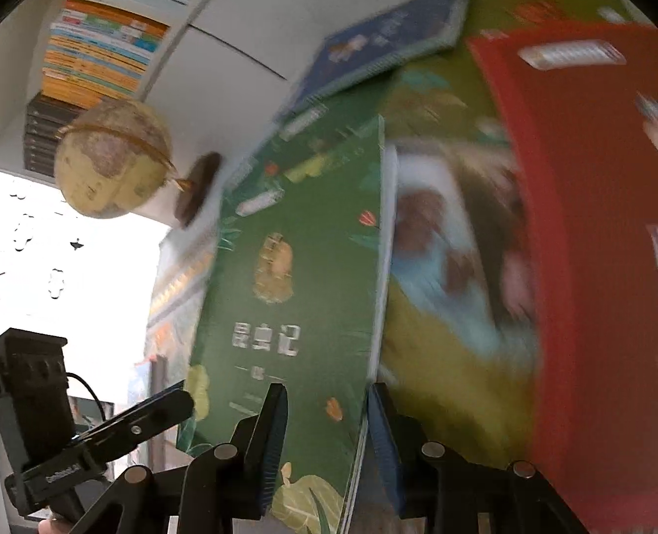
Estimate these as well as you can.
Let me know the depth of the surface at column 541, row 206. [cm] 9.1 cm
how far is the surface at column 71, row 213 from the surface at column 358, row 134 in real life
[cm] 198.6 cm
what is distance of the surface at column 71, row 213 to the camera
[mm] 1353 mm
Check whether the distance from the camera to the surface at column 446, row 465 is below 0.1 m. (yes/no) Yes
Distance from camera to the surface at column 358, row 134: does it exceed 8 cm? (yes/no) Yes
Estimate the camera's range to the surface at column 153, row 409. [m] 0.138 m
